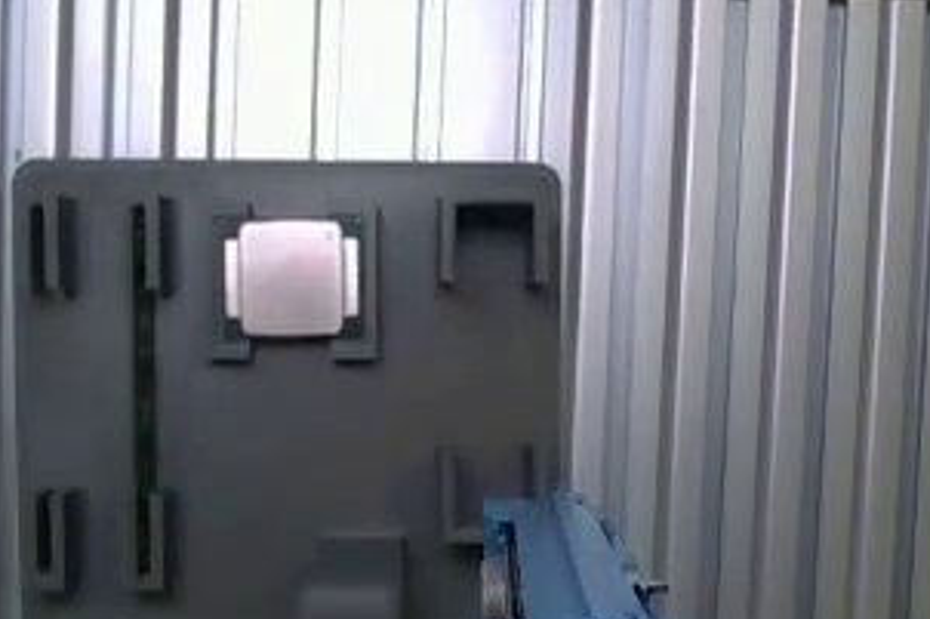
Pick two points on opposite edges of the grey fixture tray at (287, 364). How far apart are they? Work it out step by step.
Real span ≈ 20.4 cm
Edge pixels: (18, 456), (557, 448)
Span in pixels = √((557 - 18)² + (456 - 448)²) = 539 px
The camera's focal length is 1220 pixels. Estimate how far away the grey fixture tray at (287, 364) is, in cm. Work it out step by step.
Distance from the camera = focal length × real span / span in pixels = 1220 × 20.4 / 539 = 46.2 cm
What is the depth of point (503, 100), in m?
0.47
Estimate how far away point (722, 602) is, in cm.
48.3
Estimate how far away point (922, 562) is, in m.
0.49
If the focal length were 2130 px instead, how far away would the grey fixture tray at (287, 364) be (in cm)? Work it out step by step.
Distance from the camera = focal length × real span / span in pixels = 2130 × 20.4 / 539 = 80.6 cm
